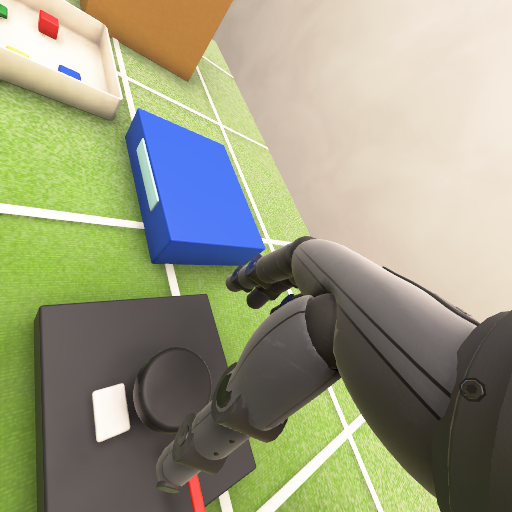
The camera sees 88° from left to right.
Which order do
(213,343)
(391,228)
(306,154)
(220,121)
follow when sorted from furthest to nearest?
(306,154) → (391,228) → (220,121) → (213,343)

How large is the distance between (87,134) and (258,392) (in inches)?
14.56

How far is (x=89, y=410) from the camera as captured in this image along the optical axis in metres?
0.171

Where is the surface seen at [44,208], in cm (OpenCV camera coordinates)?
(-19.7, -4.4, 24.7)

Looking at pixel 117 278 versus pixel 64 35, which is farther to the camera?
pixel 64 35

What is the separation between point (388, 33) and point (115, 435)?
4.797ft

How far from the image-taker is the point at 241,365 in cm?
9.7

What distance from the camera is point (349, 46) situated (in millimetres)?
1162

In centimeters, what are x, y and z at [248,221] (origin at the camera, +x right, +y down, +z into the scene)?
(-1.0, -4.8, 36.7)

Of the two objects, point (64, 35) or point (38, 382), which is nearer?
point (38, 382)

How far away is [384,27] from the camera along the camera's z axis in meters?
1.061

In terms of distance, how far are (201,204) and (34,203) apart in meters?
0.158

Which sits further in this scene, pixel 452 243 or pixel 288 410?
pixel 452 243

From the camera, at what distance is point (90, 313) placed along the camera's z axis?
20.0 centimetres

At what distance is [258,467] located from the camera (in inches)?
10.00

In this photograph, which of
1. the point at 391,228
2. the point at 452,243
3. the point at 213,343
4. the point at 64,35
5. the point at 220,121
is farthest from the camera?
the point at 391,228

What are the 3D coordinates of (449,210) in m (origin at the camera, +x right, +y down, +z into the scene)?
(0.646, -0.152, 0.886)

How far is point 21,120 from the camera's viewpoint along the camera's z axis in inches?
10.92

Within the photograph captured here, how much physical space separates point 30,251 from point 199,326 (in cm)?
15.6

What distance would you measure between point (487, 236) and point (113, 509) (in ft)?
3.462

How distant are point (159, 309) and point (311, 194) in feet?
3.735

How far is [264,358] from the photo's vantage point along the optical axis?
88mm

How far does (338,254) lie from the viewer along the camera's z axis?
10.3cm
